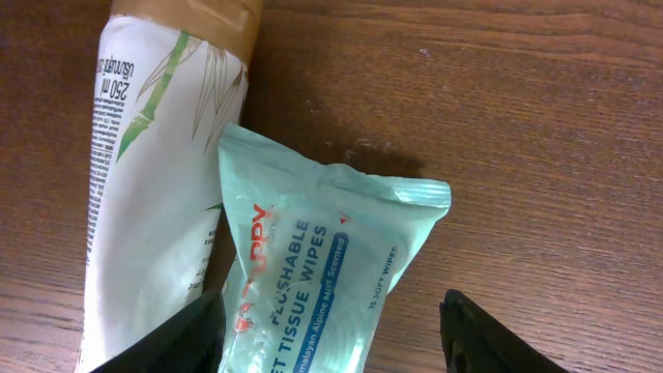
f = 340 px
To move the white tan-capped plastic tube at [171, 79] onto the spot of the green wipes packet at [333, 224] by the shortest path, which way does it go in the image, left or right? right
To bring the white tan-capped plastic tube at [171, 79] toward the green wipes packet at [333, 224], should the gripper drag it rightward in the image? yes
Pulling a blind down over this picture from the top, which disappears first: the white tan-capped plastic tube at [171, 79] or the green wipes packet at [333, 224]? the white tan-capped plastic tube
